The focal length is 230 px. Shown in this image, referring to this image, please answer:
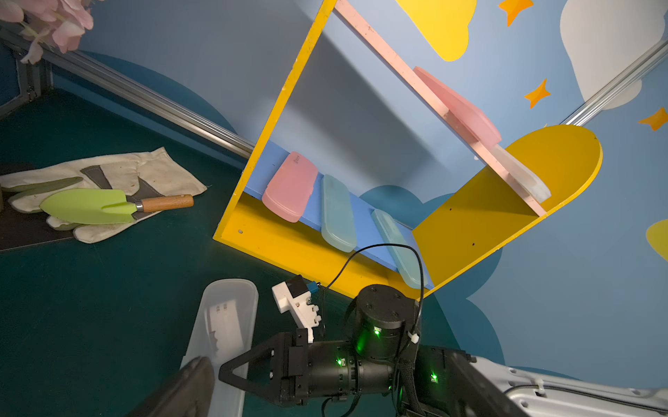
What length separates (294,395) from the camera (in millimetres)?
229

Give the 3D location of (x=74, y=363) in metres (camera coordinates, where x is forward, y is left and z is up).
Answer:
(0.245, 0.294, -0.163)

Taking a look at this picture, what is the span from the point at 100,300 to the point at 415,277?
52.9 cm

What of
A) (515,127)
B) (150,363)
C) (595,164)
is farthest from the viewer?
(515,127)

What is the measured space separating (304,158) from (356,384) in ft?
1.375

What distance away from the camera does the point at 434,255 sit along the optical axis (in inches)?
24.40

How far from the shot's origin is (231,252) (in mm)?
455

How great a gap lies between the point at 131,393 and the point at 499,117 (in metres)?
0.971

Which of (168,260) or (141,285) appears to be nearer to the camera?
(141,285)

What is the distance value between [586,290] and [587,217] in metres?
0.191

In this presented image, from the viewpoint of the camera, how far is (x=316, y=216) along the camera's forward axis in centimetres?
45.0

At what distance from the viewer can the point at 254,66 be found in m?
0.538

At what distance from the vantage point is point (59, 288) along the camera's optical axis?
0.279 m

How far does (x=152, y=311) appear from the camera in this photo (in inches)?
12.49

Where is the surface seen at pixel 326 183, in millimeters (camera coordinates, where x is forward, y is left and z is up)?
(528, 18, 49)

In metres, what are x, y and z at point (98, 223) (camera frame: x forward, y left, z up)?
(0.338, 0.348, -0.020)

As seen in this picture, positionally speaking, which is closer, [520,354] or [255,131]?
[255,131]

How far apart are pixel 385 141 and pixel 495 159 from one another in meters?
0.349

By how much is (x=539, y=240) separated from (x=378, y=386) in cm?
78.5

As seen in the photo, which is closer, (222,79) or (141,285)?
(141,285)

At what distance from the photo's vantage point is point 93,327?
0.897 feet

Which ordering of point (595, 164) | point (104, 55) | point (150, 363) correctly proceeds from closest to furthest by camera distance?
point (150, 363) → point (595, 164) → point (104, 55)

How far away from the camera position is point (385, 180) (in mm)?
792
